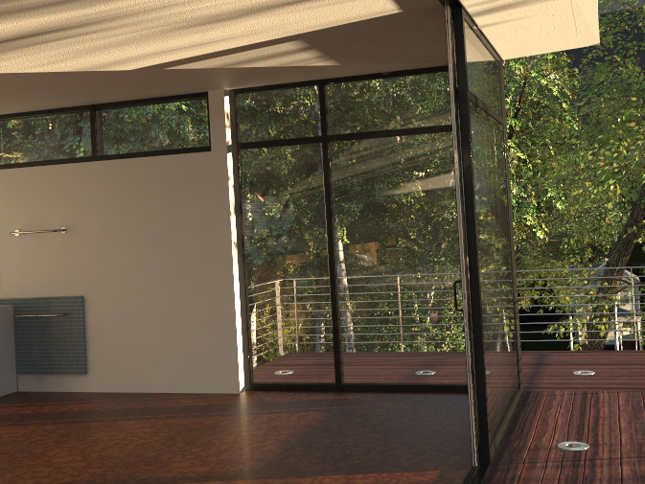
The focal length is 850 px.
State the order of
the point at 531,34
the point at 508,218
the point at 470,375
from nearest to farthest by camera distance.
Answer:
the point at 470,375
the point at 531,34
the point at 508,218

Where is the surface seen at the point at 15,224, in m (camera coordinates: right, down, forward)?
(-2.72, -0.16, 7.58)

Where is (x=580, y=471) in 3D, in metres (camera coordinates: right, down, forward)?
(1.32, 1.17, 4.37)

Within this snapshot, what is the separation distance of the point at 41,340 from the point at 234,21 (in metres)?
4.43

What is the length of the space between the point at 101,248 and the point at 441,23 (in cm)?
377

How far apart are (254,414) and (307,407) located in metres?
0.39

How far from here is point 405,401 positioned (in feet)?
20.6

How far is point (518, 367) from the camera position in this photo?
616cm

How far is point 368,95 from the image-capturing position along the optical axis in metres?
6.60

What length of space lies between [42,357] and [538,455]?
15.1 ft

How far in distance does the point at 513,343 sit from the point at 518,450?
1274 mm

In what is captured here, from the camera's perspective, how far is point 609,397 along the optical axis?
5.98 m

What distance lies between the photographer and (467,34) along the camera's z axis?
470 centimetres

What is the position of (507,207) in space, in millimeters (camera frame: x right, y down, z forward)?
(1339, -250, 6104)

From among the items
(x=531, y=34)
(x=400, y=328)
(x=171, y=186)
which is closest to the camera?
(x=531, y=34)

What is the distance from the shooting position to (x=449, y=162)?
21.0 ft

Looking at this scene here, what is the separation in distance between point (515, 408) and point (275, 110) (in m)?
2.97

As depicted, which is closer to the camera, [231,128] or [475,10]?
[475,10]

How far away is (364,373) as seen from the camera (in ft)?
22.0

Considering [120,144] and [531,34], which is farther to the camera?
[120,144]

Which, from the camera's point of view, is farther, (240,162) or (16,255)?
(16,255)

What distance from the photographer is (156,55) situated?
172 inches

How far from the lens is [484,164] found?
16.7 ft
